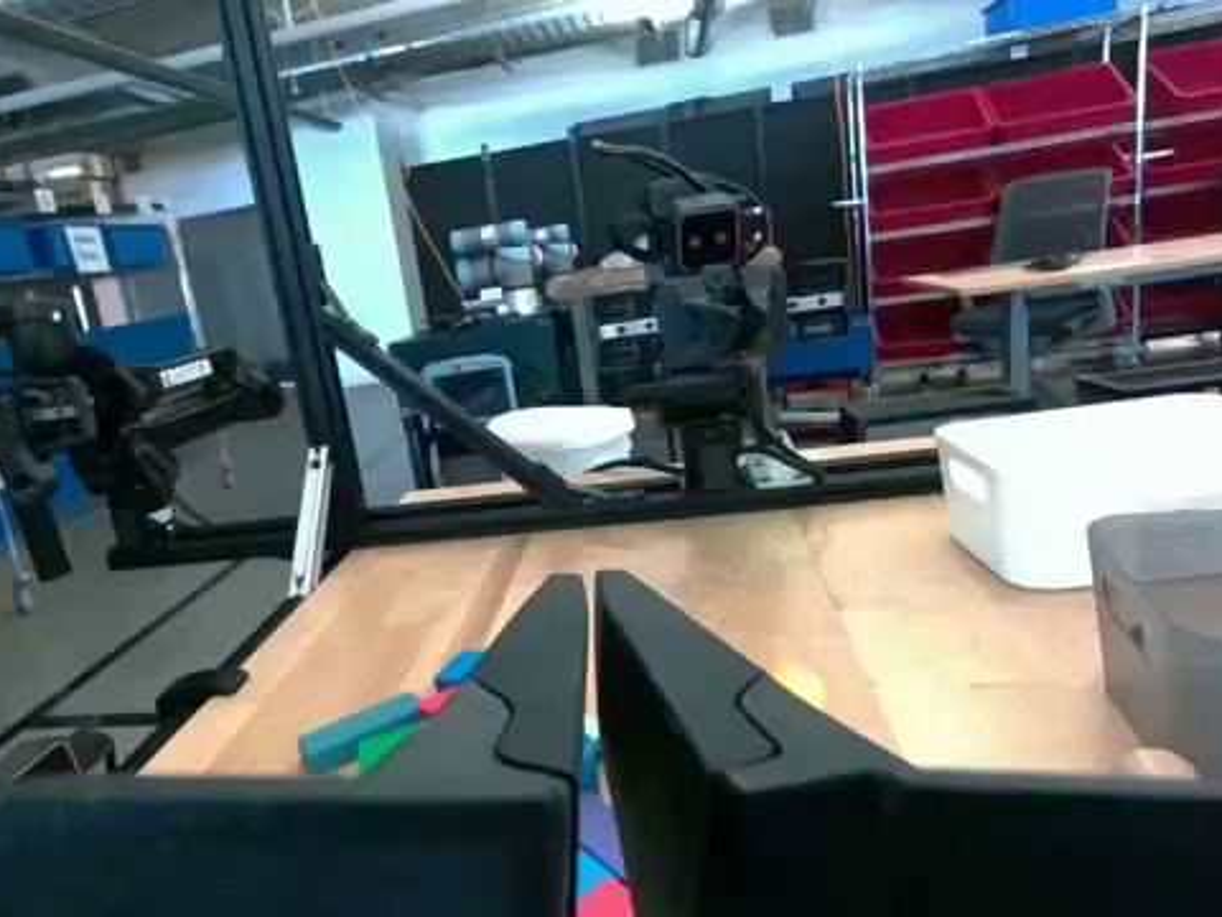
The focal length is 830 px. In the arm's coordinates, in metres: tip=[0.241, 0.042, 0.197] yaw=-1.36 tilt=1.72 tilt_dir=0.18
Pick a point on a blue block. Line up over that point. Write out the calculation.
Blue block: at (329, 747)
Going straight down, the gripper lands: below the image
Error right in the image ~ -0.143 m
Error up in the image ~ 0.307 m
Image right, in the arm's axes = (cos(yaw), sin(yaw)) = (cos(-1.36), sin(-1.36)) = (0.209, -0.978)
Image up, in the arm's axes = (-sin(yaw), cos(yaw)) = (0.978, 0.209)
Move = error right * image right + error up * image up = -0.143 * (0.209, -0.978) + 0.307 * (0.978, 0.209) = (0.270, 0.204) m
Target = tip + move = (0.241, 0.042) + (0.270, 0.204) = (0.511, 0.246) m
Length of the move = sqrt(0.270**2 + 0.204**2) = 0.338 m
Lined up to begin with (within 0.02 m)? 0.338 >= 0.02, so no
